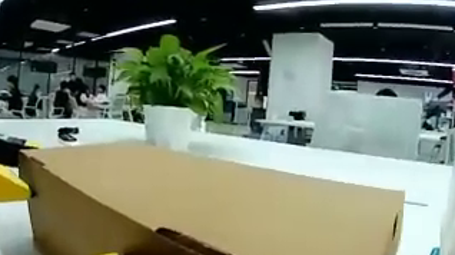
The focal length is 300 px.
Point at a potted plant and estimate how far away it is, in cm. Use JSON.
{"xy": [178, 83], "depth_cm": 82.0}
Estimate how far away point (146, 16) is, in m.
4.900
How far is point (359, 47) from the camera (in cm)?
511.6
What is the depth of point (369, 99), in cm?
120.6
